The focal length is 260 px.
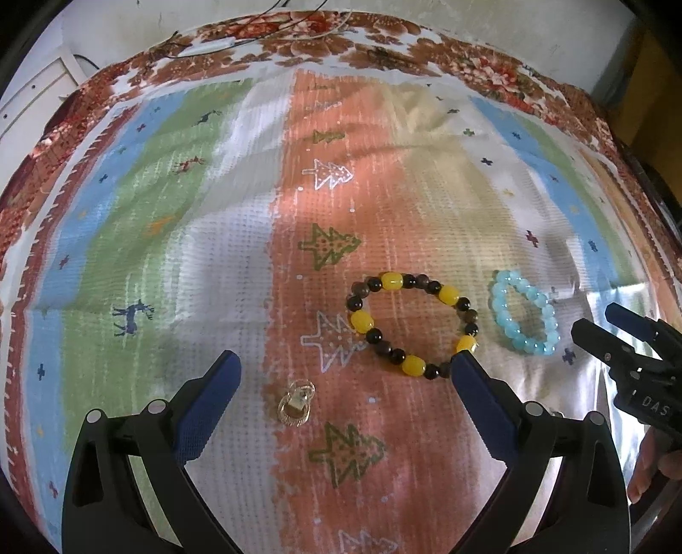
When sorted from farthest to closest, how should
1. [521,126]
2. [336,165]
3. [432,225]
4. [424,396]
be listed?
[521,126]
[336,165]
[432,225]
[424,396]

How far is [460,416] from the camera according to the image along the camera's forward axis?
135 millimetres

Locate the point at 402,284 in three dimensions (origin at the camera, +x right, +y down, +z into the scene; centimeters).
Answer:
(3.7, 0.2, 17.0)

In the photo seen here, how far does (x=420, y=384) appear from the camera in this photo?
14.4 centimetres

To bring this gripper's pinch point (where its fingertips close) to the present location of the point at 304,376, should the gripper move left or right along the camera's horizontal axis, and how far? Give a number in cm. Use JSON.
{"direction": "left", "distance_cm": 2.3}

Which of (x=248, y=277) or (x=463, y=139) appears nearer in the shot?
(x=248, y=277)

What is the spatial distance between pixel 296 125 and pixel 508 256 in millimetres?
248

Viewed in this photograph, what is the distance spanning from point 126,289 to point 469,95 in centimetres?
58.1

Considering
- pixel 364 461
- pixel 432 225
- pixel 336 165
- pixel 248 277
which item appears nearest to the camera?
pixel 364 461

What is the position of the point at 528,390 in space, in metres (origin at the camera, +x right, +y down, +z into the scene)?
(0.131, 0.079, 0.143)

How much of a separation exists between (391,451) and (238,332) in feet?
0.374

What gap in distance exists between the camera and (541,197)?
9.34 inches

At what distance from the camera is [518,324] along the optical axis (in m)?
0.163

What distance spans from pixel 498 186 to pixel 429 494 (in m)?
0.283

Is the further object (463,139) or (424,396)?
(463,139)

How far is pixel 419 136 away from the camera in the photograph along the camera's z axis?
261 millimetres

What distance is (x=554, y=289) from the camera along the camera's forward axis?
0.595 ft

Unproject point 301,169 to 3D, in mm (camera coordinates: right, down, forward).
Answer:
(-39, -97, 210)

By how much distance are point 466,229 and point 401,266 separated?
0.073 m

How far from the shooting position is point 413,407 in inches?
5.39

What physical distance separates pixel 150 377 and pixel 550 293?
311mm

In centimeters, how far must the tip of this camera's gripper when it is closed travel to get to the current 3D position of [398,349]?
3.5

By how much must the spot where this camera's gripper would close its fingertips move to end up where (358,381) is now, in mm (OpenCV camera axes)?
(7, 22, 11)

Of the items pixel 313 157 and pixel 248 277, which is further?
pixel 313 157

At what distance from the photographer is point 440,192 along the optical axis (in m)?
0.217

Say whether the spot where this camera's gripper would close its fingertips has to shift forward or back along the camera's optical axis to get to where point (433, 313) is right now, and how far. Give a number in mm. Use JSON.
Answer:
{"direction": "forward", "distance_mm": 35}

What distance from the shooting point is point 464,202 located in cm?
21.5
